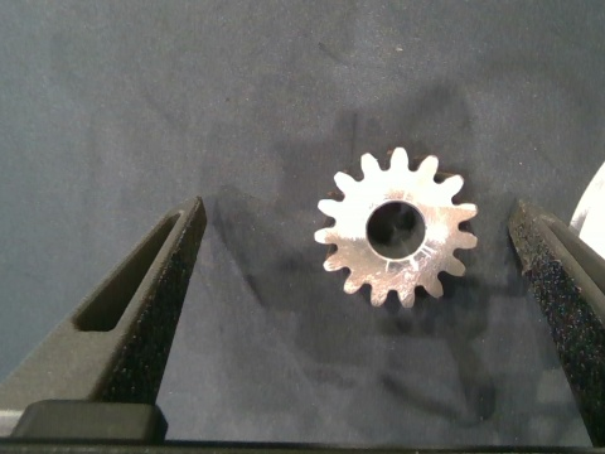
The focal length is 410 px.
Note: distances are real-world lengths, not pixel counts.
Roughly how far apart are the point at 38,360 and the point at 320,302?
0.271 ft

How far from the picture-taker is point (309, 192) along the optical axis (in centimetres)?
13.1

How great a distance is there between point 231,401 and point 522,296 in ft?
0.348

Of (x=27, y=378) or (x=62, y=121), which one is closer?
(x=27, y=378)

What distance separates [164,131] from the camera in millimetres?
134

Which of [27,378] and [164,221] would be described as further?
[164,221]

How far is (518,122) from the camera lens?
12.0 centimetres

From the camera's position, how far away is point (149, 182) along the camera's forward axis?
0.452 ft

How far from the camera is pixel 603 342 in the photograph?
7.7cm

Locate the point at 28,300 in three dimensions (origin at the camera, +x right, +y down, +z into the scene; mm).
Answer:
(-98, 26, 150)

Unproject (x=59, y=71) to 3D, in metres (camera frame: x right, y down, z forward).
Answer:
(-0.079, -0.051, 0.136)

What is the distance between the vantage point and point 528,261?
10.9 cm

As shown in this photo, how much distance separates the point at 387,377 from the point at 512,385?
0.137ft

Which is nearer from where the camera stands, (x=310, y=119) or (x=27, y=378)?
(x=27, y=378)

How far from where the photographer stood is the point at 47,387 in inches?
2.68

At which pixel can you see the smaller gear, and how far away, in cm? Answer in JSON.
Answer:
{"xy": [396, 230], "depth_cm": 12.5}

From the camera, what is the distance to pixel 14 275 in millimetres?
150

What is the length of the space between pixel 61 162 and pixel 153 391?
0.092 metres
